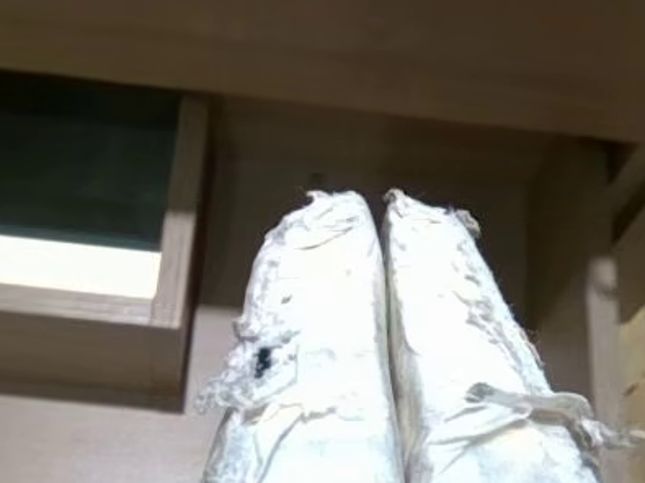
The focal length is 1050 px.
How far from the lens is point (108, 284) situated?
0.732 meters

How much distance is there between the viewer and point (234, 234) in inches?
29.59

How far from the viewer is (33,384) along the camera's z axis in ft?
2.222

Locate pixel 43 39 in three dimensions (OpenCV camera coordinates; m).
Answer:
(-0.151, -0.109, 0.570)

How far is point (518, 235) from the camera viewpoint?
0.785m

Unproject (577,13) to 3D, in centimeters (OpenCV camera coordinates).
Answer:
(12.5, -11.1, 52.7)

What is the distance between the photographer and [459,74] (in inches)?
22.90

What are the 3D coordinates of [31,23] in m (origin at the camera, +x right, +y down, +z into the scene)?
(-0.153, -0.114, 0.555)

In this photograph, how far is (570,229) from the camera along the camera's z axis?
27.12 inches

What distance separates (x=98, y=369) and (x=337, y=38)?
0.260 m

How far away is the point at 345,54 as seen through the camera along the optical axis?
0.568 metres

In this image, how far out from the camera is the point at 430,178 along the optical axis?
31.13 inches

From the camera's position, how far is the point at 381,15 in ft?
1.753

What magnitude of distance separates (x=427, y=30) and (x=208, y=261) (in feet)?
0.864
